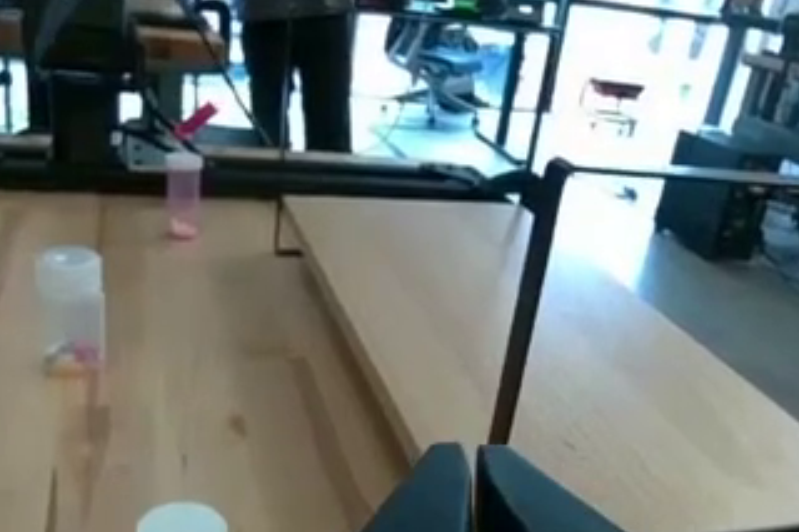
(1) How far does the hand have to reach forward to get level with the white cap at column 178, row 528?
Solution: 11.5 cm forward.
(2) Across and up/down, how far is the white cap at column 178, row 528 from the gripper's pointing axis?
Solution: To center the white cap at column 178, row 528 on the tool axis, the gripper moves 8.0 cm left and 7.9 cm down.
